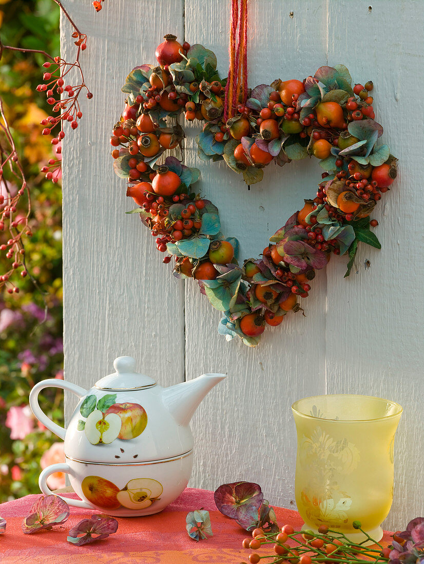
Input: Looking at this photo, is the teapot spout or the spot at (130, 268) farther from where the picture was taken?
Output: The spot at (130, 268).
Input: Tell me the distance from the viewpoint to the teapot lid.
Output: ~84.7 cm.
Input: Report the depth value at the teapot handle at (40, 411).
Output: ~87.7 cm.
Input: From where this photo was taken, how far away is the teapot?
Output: ~81.0 cm.
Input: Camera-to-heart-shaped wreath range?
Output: ~84.1 cm.
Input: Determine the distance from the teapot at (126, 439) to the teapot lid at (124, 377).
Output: ~6.3 cm.
